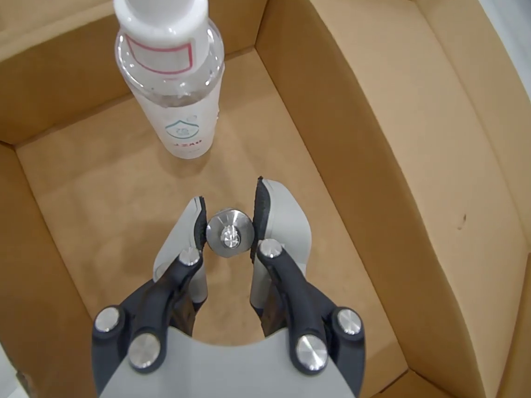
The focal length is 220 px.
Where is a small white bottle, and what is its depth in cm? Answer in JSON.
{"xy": [169, 53], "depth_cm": 6.7}
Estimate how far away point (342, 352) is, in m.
0.06
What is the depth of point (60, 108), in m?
0.15
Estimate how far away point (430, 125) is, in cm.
15.0
